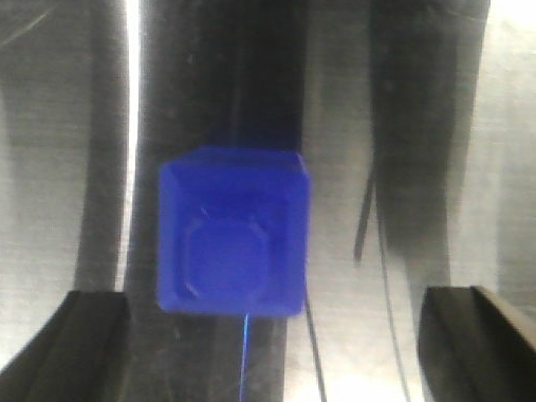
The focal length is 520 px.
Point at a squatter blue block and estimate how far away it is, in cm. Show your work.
Location: (232, 203)
Opposite edges: (158, 228), (306, 234)
Size in pixels = sqrt((306 - 158)^2 + (234 - 228)^2) = 148 px
Real size: about 4.6 cm
Depth = focal length * real size / size in pixels = 520 * 4.6 / 148 = 16.2 cm
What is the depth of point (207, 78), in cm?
21.8
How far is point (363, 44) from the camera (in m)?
0.216
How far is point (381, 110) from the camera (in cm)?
21.8
